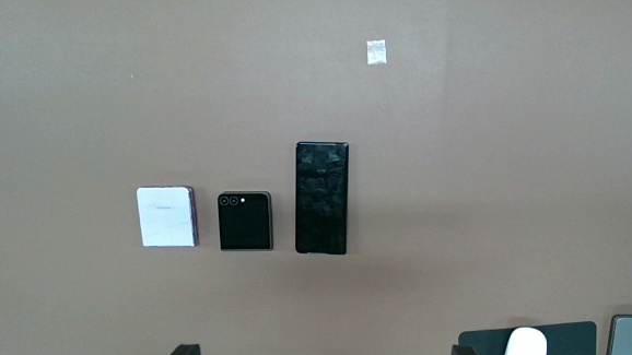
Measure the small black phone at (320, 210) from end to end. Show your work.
Real size ≈ 15.5 cm
Opposite edges: (320, 252), (322, 142)
Size in the image = √((322 - 320)² + (252 - 142)²) = 110 px
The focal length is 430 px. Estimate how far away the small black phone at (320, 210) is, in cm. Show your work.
Depth = focal length · real size / size in the image = 430 · 15.5 / 110 = 60.6 cm
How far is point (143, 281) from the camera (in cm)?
62.2
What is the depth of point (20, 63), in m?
0.564
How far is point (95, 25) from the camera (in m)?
0.555
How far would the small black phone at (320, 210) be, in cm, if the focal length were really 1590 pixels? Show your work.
Depth = focal length · real size / size in the image = 1590 · 15.5 / 110 = 224.0 cm
